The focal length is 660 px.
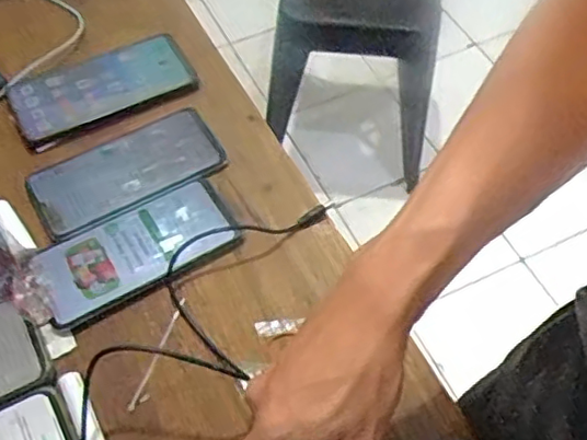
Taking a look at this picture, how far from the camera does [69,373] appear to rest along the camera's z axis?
1.537 feet

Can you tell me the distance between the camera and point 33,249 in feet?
1.715

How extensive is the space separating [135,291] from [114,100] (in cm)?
20.4

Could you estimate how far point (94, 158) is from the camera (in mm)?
581

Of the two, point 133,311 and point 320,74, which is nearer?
point 133,311

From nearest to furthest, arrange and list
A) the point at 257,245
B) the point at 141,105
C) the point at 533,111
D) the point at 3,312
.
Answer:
the point at 533,111
the point at 3,312
the point at 257,245
the point at 141,105

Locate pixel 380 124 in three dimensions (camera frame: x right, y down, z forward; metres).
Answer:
(0.207, -0.229, 1.583)

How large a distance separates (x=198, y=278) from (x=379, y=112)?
1144 mm

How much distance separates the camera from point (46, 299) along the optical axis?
0.494 metres

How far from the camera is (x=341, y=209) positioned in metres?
1.465

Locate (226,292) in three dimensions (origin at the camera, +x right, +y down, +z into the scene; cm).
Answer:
(-5.4, 5.8, 52.5)

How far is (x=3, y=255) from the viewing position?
0.499 meters

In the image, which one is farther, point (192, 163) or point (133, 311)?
point (192, 163)

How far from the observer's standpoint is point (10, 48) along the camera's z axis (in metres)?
0.728

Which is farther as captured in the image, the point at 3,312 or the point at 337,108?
the point at 337,108

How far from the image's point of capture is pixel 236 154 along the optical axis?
1.932 ft

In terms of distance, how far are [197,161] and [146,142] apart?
2.12 inches

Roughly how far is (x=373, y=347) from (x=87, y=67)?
0.428 metres

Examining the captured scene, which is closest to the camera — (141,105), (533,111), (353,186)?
(533,111)

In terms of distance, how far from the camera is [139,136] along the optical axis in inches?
23.53

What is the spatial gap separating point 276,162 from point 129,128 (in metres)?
0.140

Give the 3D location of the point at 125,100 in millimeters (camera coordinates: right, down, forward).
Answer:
(-159, -113, 618)

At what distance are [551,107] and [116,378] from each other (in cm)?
34.2
